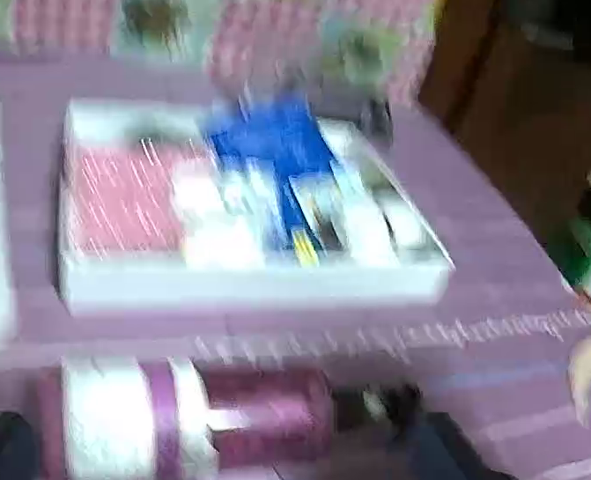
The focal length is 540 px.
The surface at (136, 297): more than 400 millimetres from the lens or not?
Nope

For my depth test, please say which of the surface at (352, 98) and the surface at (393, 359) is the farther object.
The surface at (352, 98)

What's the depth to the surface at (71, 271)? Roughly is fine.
311 millimetres

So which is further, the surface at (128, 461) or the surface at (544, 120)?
The surface at (544, 120)

